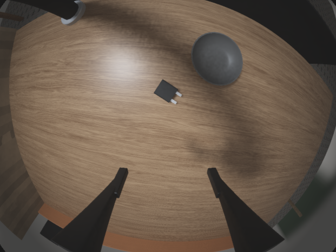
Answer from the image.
(1) What's the range from the camera to the bowl near (217,58)?
Solution: 276 millimetres
(2) Which is further into the scene, pixel (222,110) or pixel (289,157)?
Solution: Pixel (289,157)
(3) How far away does the charger near (167,91) sit from the point where this was shot?
Solution: 293 millimetres
